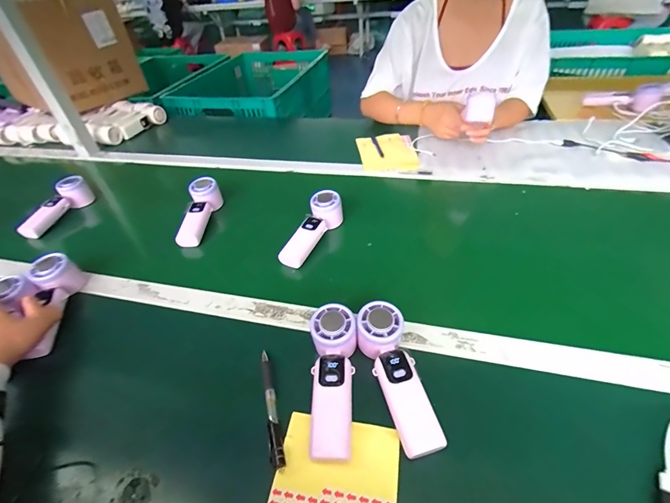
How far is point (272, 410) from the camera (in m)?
0.383
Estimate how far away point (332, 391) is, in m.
0.368
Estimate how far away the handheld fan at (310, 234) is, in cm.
60.9
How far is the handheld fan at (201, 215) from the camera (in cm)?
68.5
